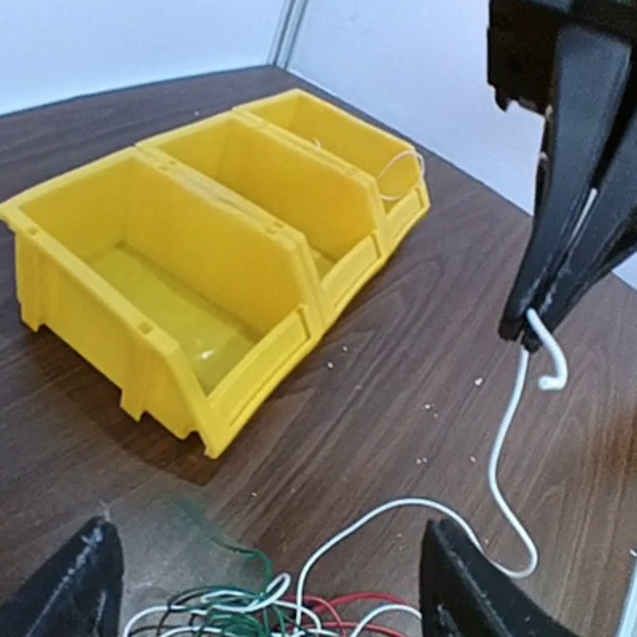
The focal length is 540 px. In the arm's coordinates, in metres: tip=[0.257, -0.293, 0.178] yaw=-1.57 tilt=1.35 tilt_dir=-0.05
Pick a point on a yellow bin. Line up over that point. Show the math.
Yellow bin: at (182, 293)
Going straight down, the gripper lands: below the image
Gap right in the image ≈ -0.029 m
Gap up in the image ≈ 0.246 m
Image right, in the arm's axes = (cos(yaw), sin(yaw)) = (cos(-1.57), sin(-1.57)) = (0.001, -1.000)
Image up, in the arm's axes = (-sin(yaw), cos(yaw)) = (1.000, 0.001)
Move = gap right * image right + gap up * image up = -0.029 * (0.001, -1.000) + 0.246 * (1.000, 0.001) = (0.246, 0.029) m
Target = tip + move = (0.257, -0.293) + (0.246, 0.029) = (0.503, -0.264) m
Length of the move = sqrt(0.246^2 + 0.029^2) = 0.248 m
Lined up before moving (within 0.02 m)? 0.248 >= 0.02, so no
